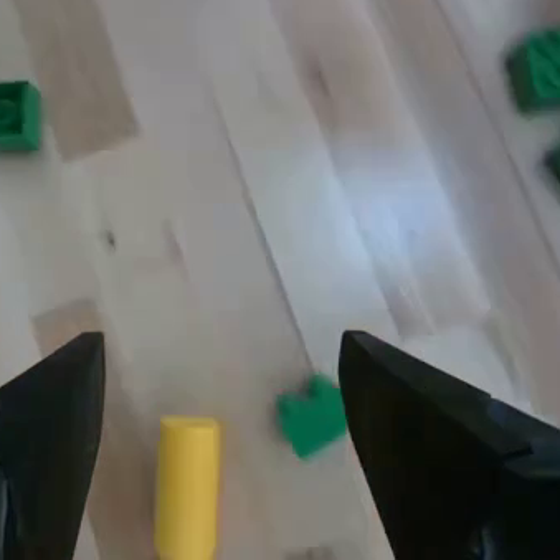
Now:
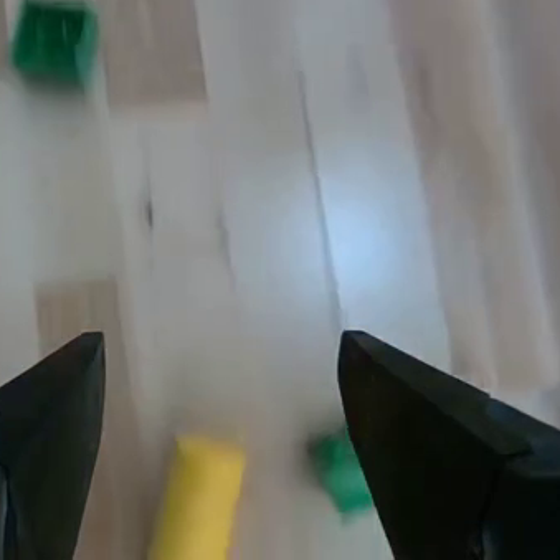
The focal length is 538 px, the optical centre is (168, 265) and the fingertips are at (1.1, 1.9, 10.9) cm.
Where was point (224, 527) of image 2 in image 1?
[212, 489]
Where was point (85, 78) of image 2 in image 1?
[37, 142]
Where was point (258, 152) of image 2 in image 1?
[191, 171]
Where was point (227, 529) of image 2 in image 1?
[214, 490]
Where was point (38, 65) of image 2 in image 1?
out of view
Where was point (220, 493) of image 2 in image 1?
[198, 459]
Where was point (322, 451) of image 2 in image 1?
[281, 410]
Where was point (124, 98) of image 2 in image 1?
[73, 148]
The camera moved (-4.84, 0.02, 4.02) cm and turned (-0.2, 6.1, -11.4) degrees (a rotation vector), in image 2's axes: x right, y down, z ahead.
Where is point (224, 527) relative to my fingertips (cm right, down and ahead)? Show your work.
In image 1: (212, 489)
Lens distortion: small
Without the rotation = (212, 489) rotated by (0.2, -6.1, 11.4) degrees = (110, 486)
Parallax in x = 110 − 224 = -114 px
Pixels from centre = 110 − 168 = -58 px
Depth = (focal length × move right − pixels from centre × move ahead) / parallax = (538 × (-4.84) − (-58) × 4.02) / (-114) = (-2603.92 − (-233.16)) / (-114) = -2370.76 / (-114) = 20.8 cm
Right of the camera = (x − centre x) × depth / focal length = (224 − 168) × 20.8 / 538 = 2.2 cm
Down from the camera = (y − centre y) × depth / focal length = (527 − 265) × 20.8 / 538 = 10.1 cm
Offset = (right, down, depth) − fingertips = (2.2, 10.1, 20.8) − (1.1, 1.9, 10.9) = (1.1, 8.2, 9.9) cm
Would the fingertips close on that exact spot? no
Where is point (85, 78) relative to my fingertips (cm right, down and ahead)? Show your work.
In image 1: (37, 142)
Lens distortion: small
Without the rotation = (37, 142) rotated by (0.2, -6.1, 11.4) degrees = (3, 106)
Parallax in x = 3 − 85 = -82 px
Pixels from centre = 3 − 168 = -165 px
Depth = (focal length × move right − pixels from centre × move ahead) / parallax = (538 × (-4.84) − (-165) × 4.02) / (-82) = (-2603.92 − (-663.3)) / (-82) = -1940.62 / (-82) = 23.7 cm
Right of the camera = (x − centre x) × depth / focal length = (85 − 168) × 23.7 / 538 = -3.7 cm
Down from the camera = (y − centre y) × depth / focal length = (78 − 265) × 23.7 / 538 = -8.2 cm
Offset = (right, down, depth) − fingertips = (-3.7, -8.2, 23.7) − (1.1, 1.9, 10.9) = (-4.8, -10.1, 12.8) cm
Would the fingertips close on that exact spot? no
